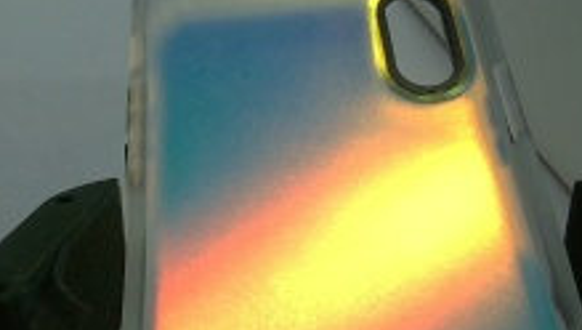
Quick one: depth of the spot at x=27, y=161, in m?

About 0.189 m.

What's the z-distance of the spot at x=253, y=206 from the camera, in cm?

I'd estimate 8.9 cm.

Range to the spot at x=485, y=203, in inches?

About 3.4 in.

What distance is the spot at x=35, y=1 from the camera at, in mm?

Estimated at 241 mm.

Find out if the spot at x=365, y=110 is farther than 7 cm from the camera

yes

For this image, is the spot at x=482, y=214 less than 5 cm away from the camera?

no

